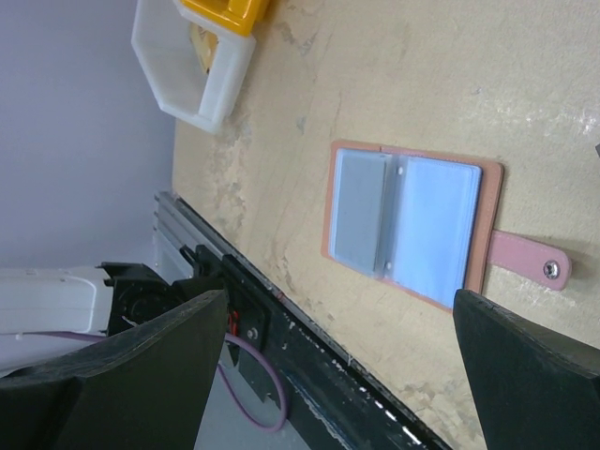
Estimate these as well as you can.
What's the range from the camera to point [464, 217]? 0.249 meters.
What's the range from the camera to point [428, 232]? 0.273 meters.
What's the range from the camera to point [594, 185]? 0.193 meters.
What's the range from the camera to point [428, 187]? 0.270 meters.
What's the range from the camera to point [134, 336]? 0.099 meters.
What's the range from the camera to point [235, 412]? 0.556 meters.
